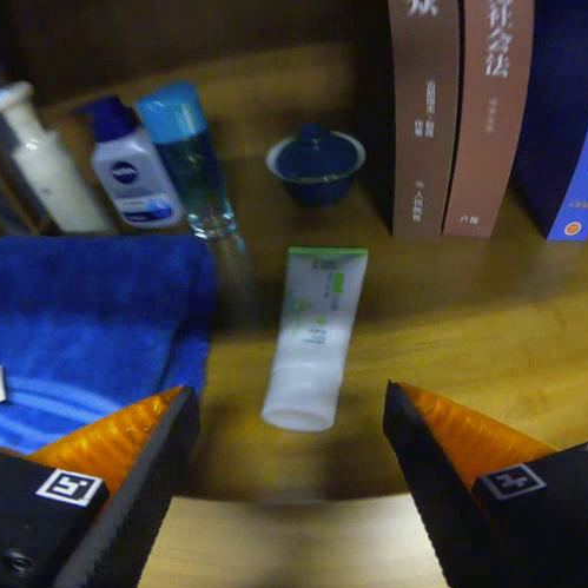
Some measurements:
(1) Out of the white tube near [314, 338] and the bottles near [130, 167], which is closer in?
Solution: white tube
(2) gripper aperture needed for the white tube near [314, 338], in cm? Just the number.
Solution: 4.2
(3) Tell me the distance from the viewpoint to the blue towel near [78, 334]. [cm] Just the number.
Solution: 17.5
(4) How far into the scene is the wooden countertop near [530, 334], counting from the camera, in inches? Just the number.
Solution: 7.9
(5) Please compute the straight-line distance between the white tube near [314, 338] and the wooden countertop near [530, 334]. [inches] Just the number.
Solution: 5.4
